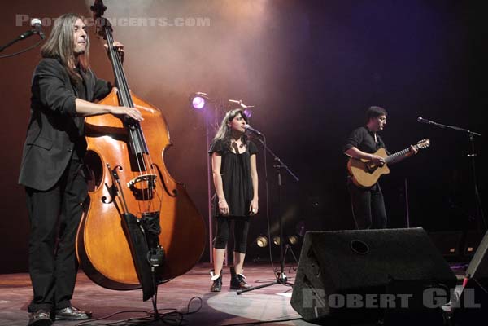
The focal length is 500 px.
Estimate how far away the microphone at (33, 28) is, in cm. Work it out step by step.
Opposite edges: (18, 36), (44, 36)
Real size across the view: about 14.9 cm
Apparent size = 44 - 18 = 26 px
Distance from the camera = focal length * real size / apparent size = 500 * 14.9 / 26 = 286.5 cm
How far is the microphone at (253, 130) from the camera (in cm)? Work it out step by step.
Opposite edges: (244, 125), (262, 136)
Real size across the view: about 17.5 cm
Apparent size = sqrt((262 - 244)^2 + (136 - 125)^2) = 21 px
Distance from the camera = focal length * real size / apparent size = 500 * 17.5 / 21 = 416.7 cm
